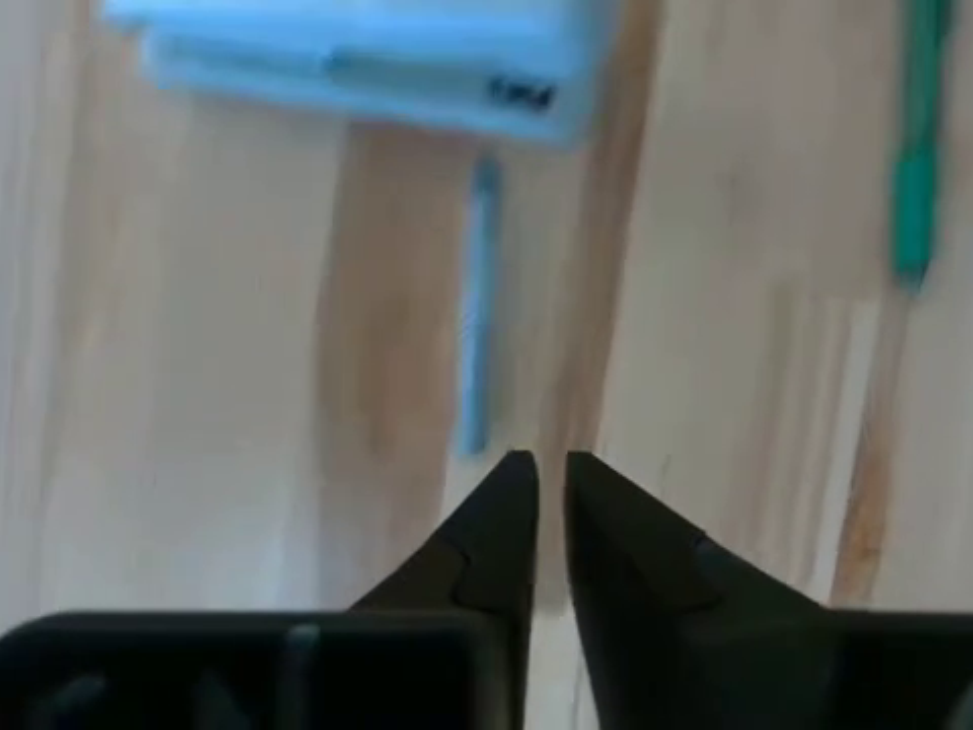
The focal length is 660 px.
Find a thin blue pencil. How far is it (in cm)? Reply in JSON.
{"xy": [487, 185], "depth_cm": 19.0}
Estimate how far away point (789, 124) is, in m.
0.20
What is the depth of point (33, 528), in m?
0.18
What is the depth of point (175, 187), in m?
0.18
